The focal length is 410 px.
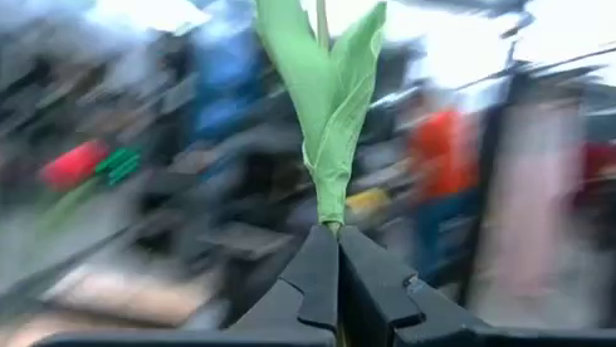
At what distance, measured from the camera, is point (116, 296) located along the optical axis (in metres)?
0.78

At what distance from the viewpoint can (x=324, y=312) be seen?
6.3 centimetres

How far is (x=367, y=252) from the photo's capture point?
0.288 ft

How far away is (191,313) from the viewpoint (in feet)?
2.50

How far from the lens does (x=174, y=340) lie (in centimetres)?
3.4

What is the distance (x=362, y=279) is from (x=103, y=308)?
2.579ft

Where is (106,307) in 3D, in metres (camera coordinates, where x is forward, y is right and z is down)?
(0.732, -0.371, 0.246)

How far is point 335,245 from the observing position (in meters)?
0.09

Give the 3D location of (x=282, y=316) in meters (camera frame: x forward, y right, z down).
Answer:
(0.062, -0.004, 0.022)

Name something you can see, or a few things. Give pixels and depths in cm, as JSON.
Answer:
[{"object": "leaves", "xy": [322, 71], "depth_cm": 13.5}]

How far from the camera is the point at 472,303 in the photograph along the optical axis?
0.63m

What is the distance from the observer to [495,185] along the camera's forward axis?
618mm

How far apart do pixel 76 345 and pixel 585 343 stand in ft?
0.15
